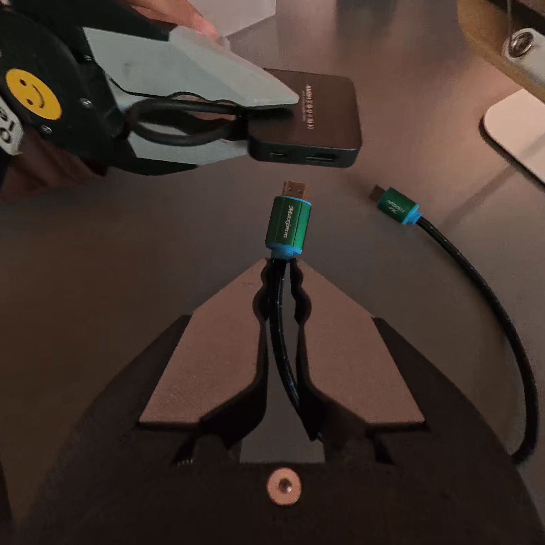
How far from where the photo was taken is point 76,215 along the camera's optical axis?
0.261 meters

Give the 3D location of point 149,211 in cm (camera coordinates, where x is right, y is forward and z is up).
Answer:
(-10.7, 25.8, 5.2)

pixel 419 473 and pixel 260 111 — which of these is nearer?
pixel 419 473

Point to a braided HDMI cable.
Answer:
(278,335)

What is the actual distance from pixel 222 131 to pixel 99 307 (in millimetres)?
161

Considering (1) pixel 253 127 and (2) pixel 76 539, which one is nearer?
(2) pixel 76 539

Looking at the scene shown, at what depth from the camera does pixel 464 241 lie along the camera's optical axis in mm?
226

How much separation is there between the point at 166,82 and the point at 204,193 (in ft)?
0.367

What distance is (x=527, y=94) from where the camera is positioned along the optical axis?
0.274m

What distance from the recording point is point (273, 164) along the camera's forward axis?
26.9 centimetres

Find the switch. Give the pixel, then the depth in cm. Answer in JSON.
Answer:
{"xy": [305, 120], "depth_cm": 15.7}

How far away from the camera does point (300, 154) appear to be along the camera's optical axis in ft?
0.503

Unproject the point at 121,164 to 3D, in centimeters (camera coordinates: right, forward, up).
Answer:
(-10.1, 20.2, 7.2)

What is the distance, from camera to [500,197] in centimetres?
23.9

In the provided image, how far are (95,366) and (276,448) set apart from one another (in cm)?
14.0

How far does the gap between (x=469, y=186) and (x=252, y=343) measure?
25.5 centimetres

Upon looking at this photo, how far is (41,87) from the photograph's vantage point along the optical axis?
16.6 centimetres

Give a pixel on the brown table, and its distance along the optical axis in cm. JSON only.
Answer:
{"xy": [89, 280], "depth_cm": 23.6}

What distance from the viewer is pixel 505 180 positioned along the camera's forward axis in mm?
245

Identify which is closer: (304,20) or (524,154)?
(524,154)
